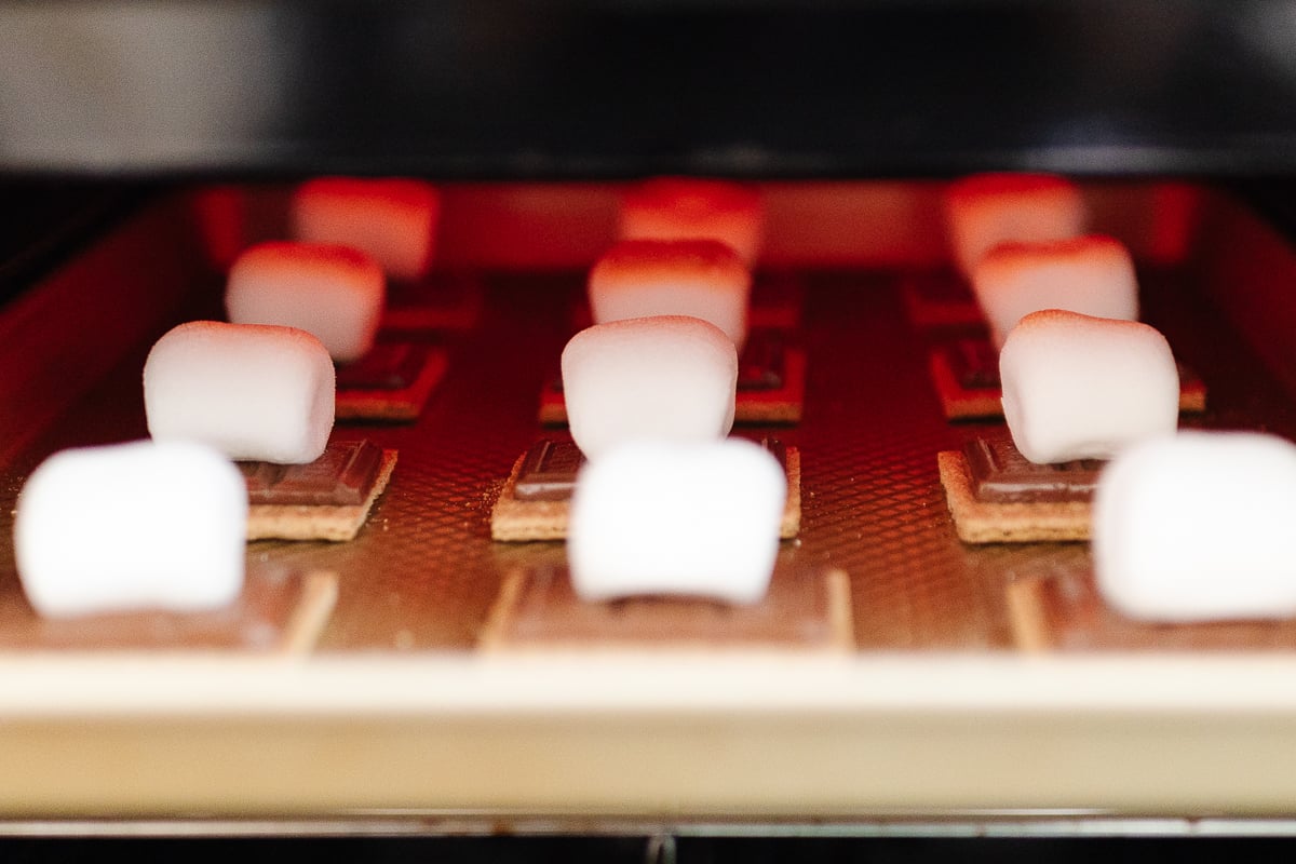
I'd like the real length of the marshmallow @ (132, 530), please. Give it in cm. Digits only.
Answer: 3.8
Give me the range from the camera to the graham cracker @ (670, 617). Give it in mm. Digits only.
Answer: 330
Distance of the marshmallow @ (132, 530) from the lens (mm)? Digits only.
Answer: 322
